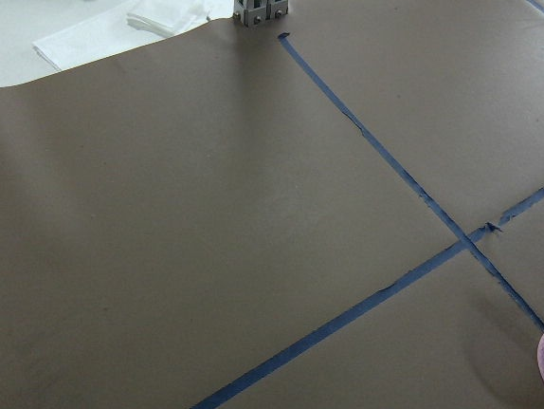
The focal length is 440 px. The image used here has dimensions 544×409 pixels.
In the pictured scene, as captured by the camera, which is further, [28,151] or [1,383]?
[28,151]

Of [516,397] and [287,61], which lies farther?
[287,61]

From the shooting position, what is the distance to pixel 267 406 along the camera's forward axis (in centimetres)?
33.9

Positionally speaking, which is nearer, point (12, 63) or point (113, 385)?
point (113, 385)

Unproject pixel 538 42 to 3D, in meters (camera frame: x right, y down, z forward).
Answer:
(0.375, -0.228, 0.621)

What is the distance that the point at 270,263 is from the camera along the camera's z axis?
0.404 meters

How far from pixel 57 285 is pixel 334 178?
28.0 cm

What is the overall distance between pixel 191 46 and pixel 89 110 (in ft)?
0.504

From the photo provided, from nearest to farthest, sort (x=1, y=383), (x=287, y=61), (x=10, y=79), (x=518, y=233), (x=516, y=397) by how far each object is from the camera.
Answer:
(x=1, y=383)
(x=516, y=397)
(x=518, y=233)
(x=287, y=61)
(x=10, y=79)

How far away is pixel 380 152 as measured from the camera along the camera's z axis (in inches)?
19.17

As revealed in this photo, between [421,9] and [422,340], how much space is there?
0.482 m

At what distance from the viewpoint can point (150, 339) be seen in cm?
35.9

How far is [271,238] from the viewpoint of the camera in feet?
1.373

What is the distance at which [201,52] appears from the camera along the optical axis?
54.8 cm

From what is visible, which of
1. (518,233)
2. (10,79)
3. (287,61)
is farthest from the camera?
(10,79)

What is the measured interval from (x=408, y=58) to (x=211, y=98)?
26.5 cm

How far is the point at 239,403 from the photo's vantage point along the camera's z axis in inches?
13.32

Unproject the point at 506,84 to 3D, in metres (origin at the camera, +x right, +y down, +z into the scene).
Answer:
(0.300, -0.153, 0.565)

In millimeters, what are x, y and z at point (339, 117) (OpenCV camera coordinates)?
(78, -100, 510)

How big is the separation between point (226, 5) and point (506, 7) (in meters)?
0.445

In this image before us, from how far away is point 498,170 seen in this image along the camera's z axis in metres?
0.488

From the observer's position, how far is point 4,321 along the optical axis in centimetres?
35.7

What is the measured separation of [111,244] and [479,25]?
0.575 m
